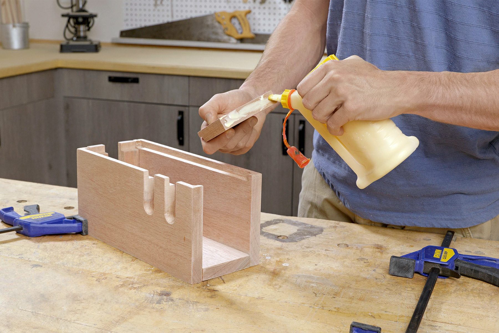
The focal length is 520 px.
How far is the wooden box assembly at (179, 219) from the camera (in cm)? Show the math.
Opposite edges: (77, 185), (258, 238)
Physical span: about 30.6 cm
Span in the image = sqrt((258 - 77)^2 + (238 - 185)^2) = 189 px
Distance from the camera = focal length * physical span / span in the image = 520 * 30.6 / 189 = 84.2 cm
